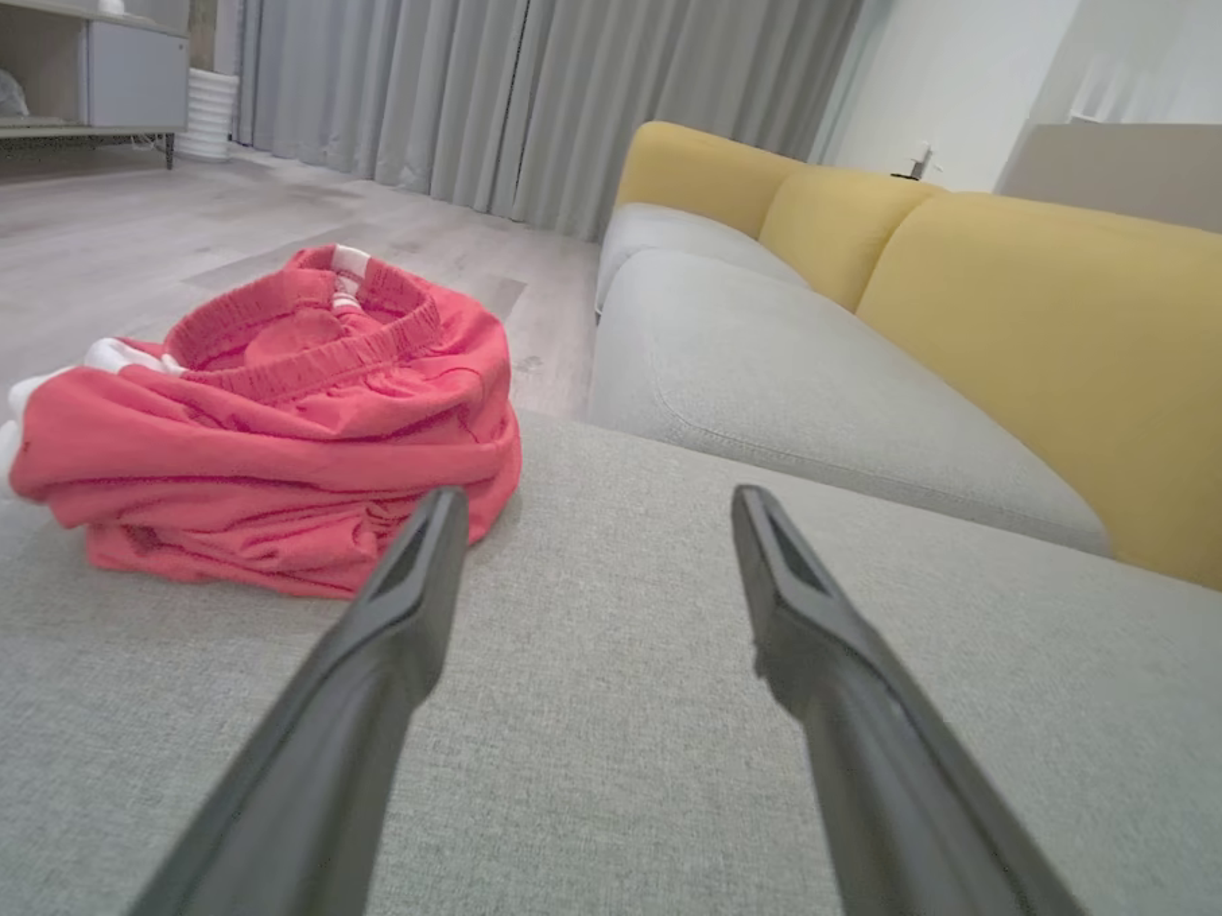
The depth of the garment is ten inches.
The width across the garment works out to eight inches.
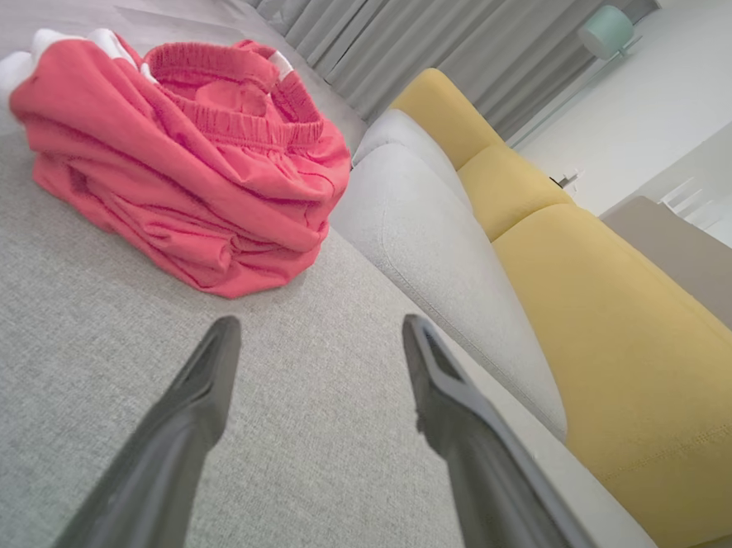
The depth of the shorts is eight inches.
